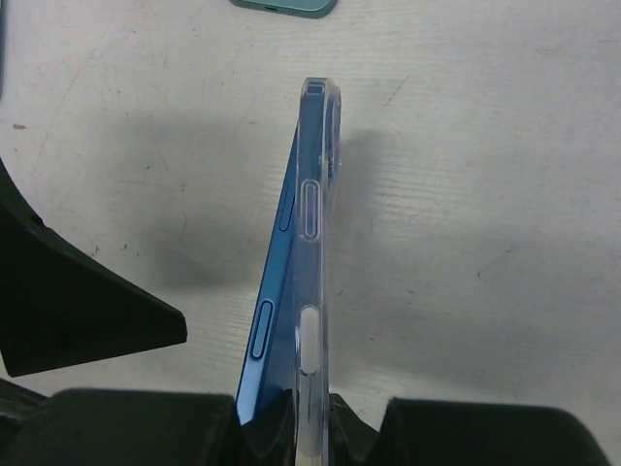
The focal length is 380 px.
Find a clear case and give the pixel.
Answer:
(314, 209)

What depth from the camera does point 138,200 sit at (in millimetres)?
236

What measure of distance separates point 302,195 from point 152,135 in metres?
0.154

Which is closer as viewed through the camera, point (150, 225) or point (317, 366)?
point (317, 366)

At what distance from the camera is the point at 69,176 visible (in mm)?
251

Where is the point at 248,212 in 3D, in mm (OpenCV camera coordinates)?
(-33, -11, 215)

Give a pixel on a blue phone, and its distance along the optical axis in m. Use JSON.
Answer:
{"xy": [277, 291], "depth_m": 0.111}

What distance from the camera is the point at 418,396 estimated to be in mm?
198

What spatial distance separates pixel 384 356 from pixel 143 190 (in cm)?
17.2

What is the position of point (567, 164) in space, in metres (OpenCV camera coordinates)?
(0.115, -0.030, 0.168)

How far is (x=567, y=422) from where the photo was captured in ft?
0.112

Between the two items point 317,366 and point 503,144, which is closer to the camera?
point 317,366

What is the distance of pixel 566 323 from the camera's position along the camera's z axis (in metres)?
0.174

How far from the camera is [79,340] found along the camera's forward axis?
0.159 metres

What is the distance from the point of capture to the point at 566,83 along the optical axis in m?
0.165

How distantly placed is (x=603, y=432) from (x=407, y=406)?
0.203 metres

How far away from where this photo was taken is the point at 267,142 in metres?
0.208

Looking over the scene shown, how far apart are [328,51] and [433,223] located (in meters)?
0.102
